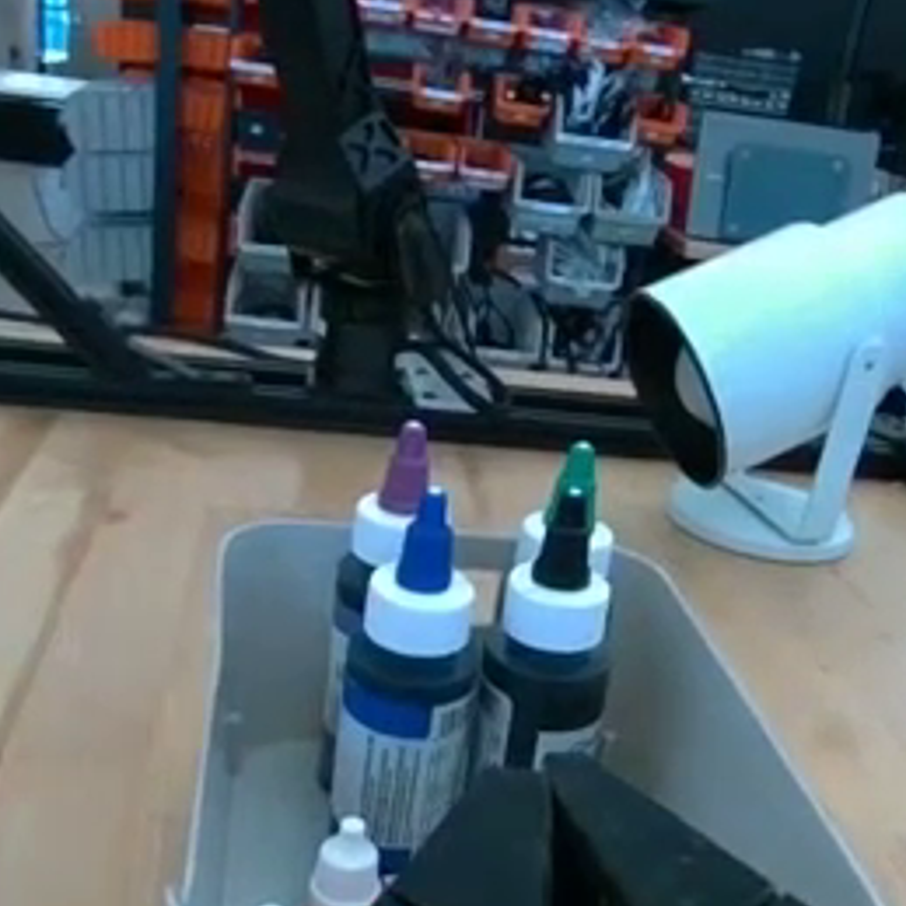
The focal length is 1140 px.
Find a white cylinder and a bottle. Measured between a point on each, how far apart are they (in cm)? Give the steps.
White cylinder: at (750, 327), depth: about 53.7 cm
Bottle: at (414, 662), depth: about 29.1 cm
Offset across the image: about 21.2 cm
Depth offset = 53.7 - 29.1 = 24.6 cm
Total distance = sqrt(offset across the image^2 + depth offset^2) = sqrt(21.2^2 + 24.6^2) = 32.5 cm
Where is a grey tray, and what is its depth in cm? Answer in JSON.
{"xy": [694, 753], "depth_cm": 32.2}
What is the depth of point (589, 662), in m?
0.30
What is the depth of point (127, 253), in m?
2.61
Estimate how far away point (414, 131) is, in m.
2.17
